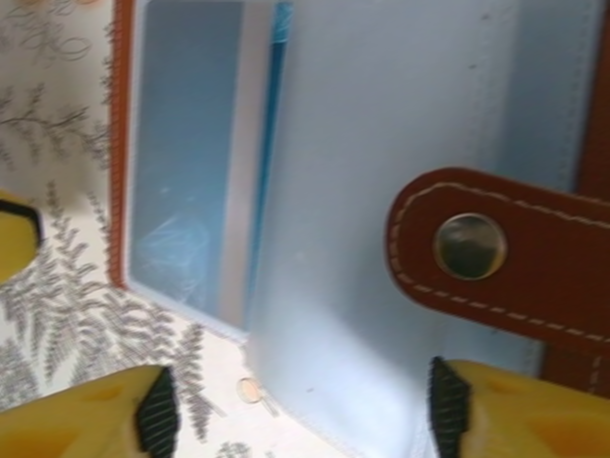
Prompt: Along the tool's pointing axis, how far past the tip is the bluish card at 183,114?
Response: 7.4 cm

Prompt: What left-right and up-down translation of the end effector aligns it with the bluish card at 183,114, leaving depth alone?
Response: left by 3.2 cm / up by 2.5 cm

